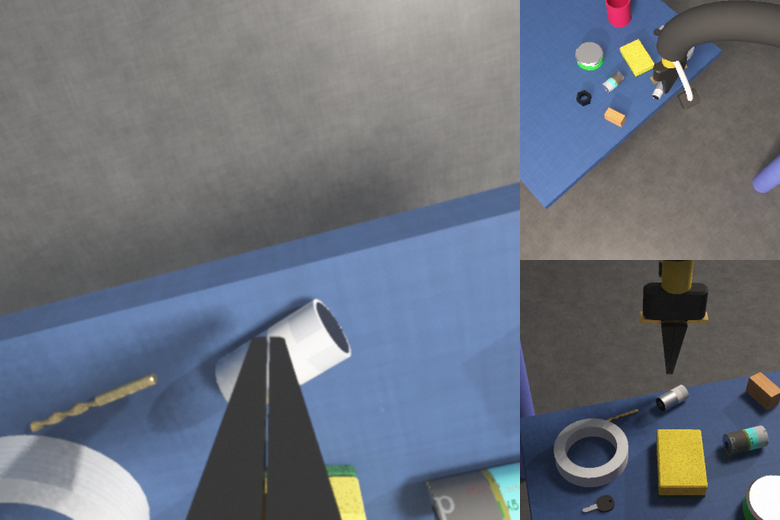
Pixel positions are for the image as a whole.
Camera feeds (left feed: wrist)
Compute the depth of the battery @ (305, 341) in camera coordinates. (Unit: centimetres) Around 17.3 centimetres.
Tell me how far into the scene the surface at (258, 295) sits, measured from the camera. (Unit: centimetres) 19.1 centimetres or so.
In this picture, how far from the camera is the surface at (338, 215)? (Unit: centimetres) Depth: 90.0 centimetres.
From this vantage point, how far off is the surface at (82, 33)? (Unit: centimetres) It's roughly 76.5 centimetres from the lens.
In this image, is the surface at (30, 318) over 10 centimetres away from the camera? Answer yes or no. Yes
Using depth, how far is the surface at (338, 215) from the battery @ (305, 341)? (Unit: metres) About 0.749 metres, straight-line.
